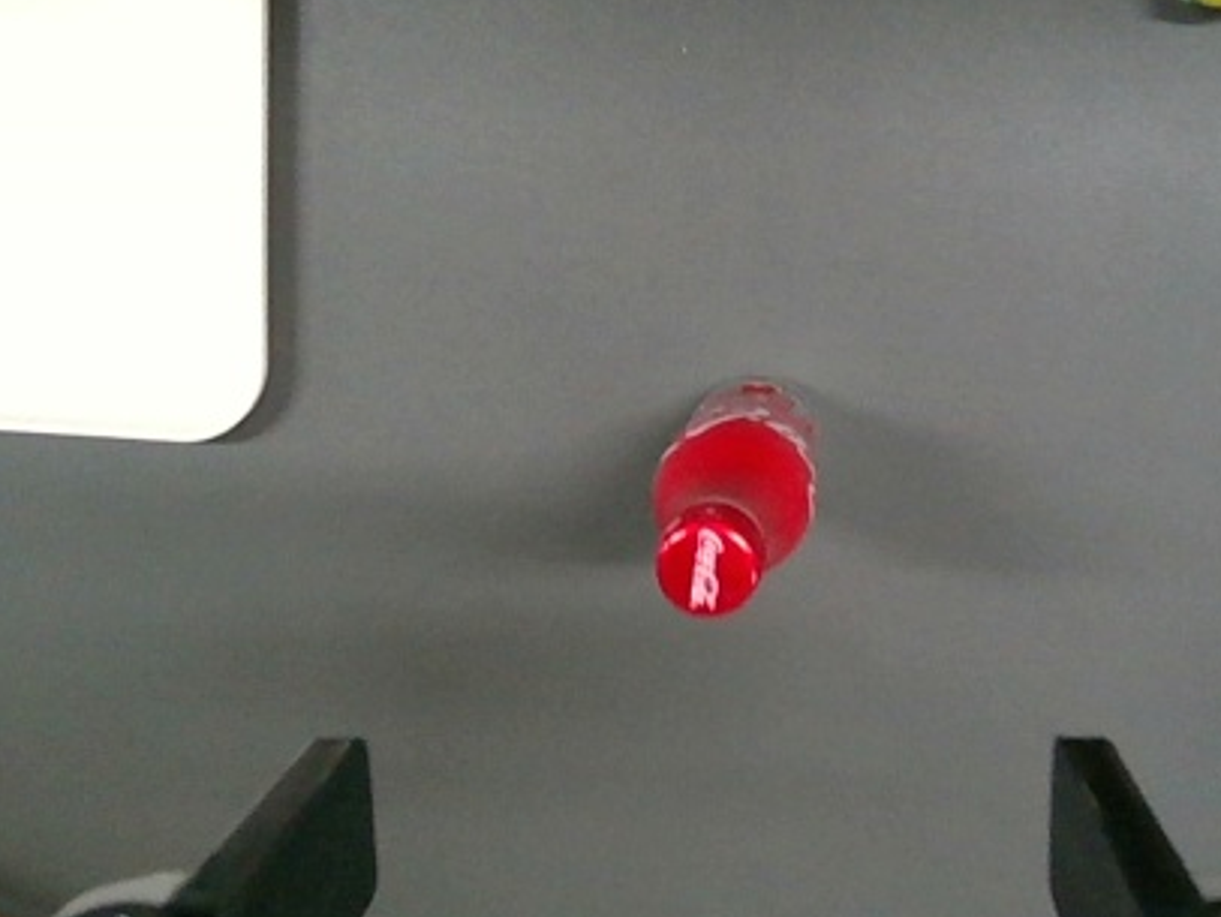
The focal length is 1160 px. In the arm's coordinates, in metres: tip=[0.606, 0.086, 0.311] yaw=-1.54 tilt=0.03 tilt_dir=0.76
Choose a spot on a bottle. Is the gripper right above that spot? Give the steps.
Bottle: pixel (735, 488)
Going straight down, the gripper lands at: (756, 482)
Offset right in the picture ≈ -0.006 m
Offset up in the picture ≈ -0.001 m
Picture right, in the arm's axes = (cos(yaw), sin(yaw)) = (cos(-1.54), sin(-1.54)) = (0.031, -1.000)
Picture up, in the arm's axes = (-sin(yaw), cos(yaw)) = (1.000, 0.031)
Move = offset right · picture right + offset up · picture up = -0.006 · (0.031, -1.000) + (-0.001) · (1.000, 0.031) = (-0.001, 0.006) m
Target = tip + move = (0.606, 0.086) + (-0.001, 0.006) = (0.605, 0.092) m
Distance to move = √((-0.001)² + 0.006²) = 0.006 m
Lined up (within 0.02 m)? 0.006 < 0.02, so yes
